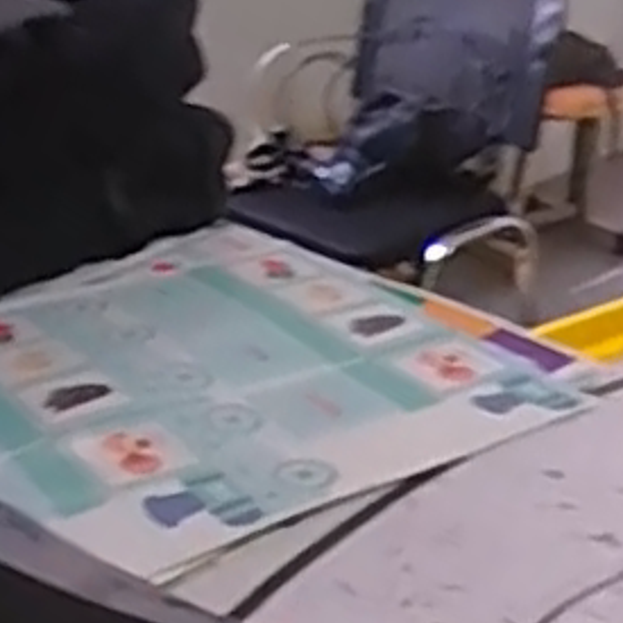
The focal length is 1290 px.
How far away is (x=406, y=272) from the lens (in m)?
2.098

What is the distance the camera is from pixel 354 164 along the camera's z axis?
219.4cm

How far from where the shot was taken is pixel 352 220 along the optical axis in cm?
215.8

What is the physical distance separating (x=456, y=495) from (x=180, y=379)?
0.221 meters

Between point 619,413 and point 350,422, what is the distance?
0.184 metres

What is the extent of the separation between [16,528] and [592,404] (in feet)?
1.608

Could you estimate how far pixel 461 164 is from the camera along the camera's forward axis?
222.1 centimetres

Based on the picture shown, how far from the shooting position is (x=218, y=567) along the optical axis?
730 millimetres

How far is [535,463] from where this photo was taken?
834 mm

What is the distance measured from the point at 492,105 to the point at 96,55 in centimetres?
127.0

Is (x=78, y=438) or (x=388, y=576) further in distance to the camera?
(x=78, y=438)

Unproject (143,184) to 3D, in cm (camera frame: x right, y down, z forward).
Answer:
(-14.7, -11.0, 113.7)

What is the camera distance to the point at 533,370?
948 millimetres

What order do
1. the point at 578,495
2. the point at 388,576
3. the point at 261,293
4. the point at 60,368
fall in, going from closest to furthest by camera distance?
the point at 388,576
the point at 578,495
the point at 60,368
the point at 261,293

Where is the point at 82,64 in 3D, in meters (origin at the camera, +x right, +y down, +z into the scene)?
(-0.184, -0.198, 1.047)

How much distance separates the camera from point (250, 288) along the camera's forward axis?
3.555 ft

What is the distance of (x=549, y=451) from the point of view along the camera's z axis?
2.787ft

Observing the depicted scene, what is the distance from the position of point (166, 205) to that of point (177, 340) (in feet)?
0.776

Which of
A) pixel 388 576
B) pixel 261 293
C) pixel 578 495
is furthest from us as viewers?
pixel 261 293

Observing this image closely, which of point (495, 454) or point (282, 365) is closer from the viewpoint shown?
point (495, 454)

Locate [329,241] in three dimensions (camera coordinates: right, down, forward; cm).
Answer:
(2.8, -11.1, 210.4)

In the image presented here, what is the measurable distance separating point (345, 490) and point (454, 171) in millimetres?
1479
